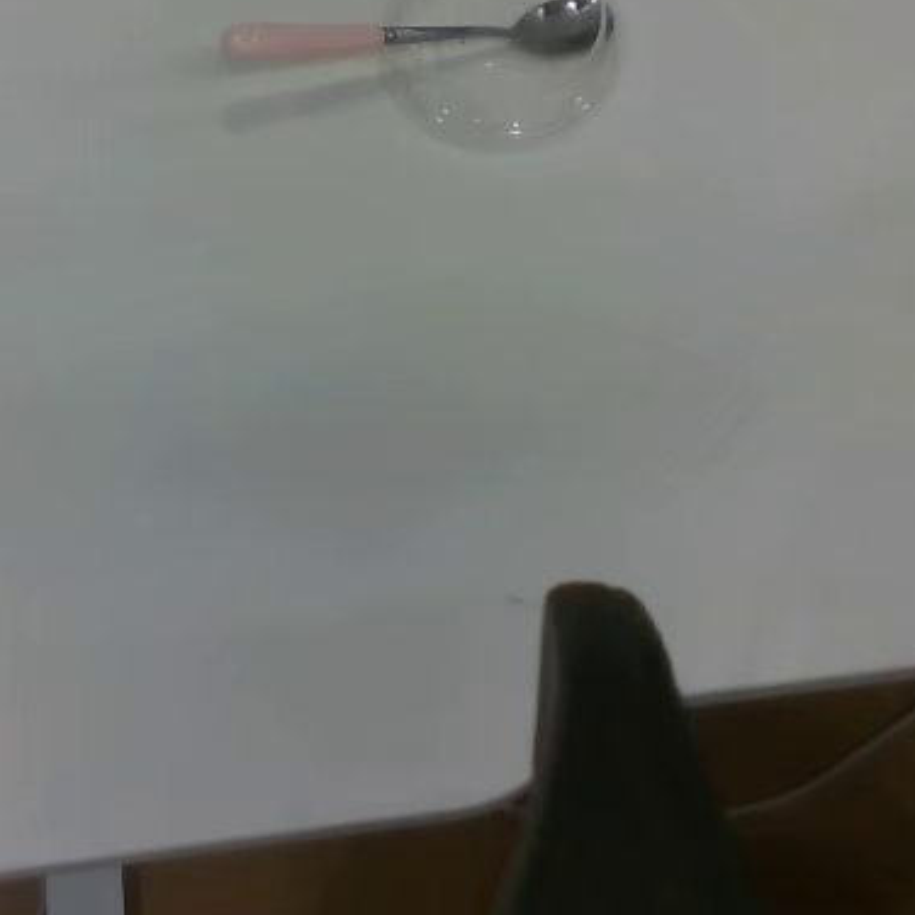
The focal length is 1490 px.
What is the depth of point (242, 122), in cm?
55.1
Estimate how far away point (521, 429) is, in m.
0.488
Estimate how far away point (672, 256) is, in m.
0.513
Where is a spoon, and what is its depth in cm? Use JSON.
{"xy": [560, 27], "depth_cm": 55.1}
